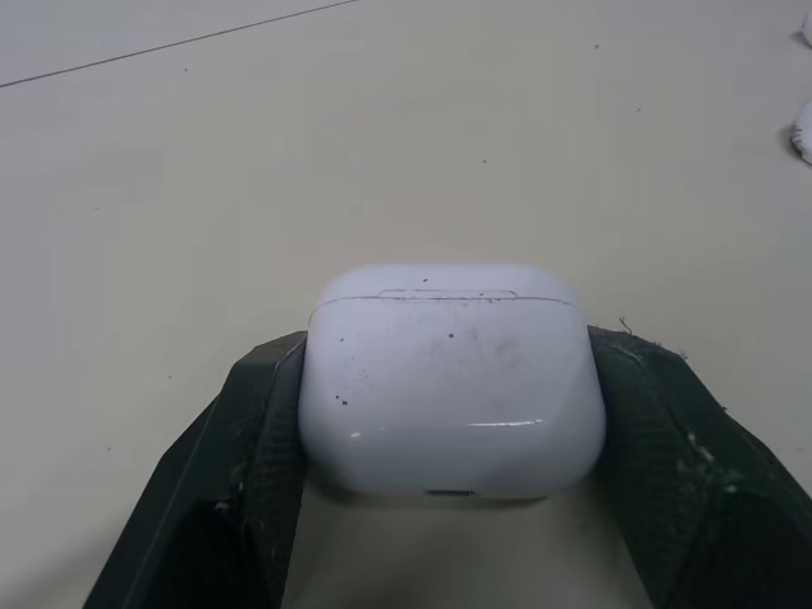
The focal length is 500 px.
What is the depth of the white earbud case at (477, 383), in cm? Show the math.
True size ≈ 4.7 cm
Opposite edges: (302, 383), (598, 383)
Size in pixels = 598 − 302 = 296 px
Depth = focal length × true size / size in pixels = 500 × 4.7 / 296 = 7.9 cm
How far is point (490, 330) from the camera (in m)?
0.081
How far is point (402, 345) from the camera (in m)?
0.080
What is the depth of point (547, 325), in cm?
8.3
